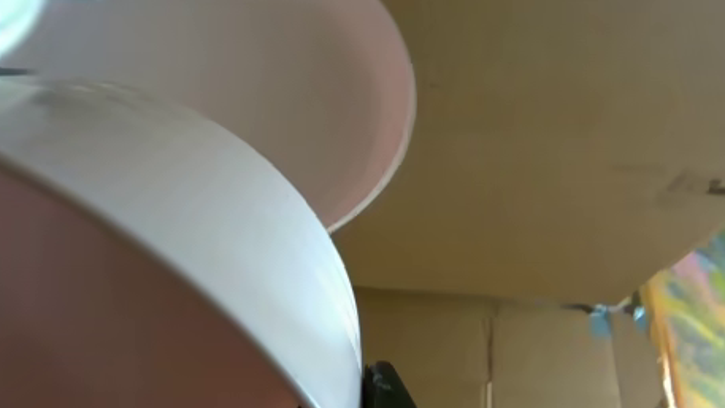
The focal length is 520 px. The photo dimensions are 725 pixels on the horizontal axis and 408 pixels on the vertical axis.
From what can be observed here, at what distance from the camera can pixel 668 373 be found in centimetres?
135.9

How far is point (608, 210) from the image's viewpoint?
35.31 inches

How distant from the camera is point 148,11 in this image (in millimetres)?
231

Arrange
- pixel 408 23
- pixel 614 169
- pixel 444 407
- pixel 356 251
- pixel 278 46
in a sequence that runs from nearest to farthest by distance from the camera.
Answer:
pixel 278 46 < pixel 408 23 < pixel 614 169 < pixel 356 251 < pixel 444 407

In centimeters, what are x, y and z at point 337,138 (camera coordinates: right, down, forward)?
(-1.1, -2.8, 22.4)

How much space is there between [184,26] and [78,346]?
0.519 ft

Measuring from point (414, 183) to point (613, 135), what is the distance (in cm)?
31.4

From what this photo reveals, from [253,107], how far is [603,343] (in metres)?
1.420

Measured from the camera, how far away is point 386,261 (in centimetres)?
120.8

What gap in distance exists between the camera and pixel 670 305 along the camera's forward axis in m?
1.441

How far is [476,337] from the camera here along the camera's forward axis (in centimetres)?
139.1

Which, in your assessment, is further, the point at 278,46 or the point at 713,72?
the point at 713,72

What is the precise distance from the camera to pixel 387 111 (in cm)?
23.0

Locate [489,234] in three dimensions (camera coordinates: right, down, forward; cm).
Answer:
(25.1, 5.9, 102.5)

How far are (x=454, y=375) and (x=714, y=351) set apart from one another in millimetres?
714

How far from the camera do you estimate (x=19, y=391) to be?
0.124 m

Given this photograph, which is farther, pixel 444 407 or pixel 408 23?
pixel 444 407

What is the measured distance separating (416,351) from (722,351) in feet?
2.724

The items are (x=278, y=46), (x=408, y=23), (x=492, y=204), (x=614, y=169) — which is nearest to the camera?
(x=278, y=46)

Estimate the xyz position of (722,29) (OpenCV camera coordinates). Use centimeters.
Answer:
(38.4, -18.6, 54.5)

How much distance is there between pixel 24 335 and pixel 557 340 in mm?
1446

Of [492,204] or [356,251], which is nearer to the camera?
[492,204]

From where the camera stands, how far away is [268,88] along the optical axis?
233mm
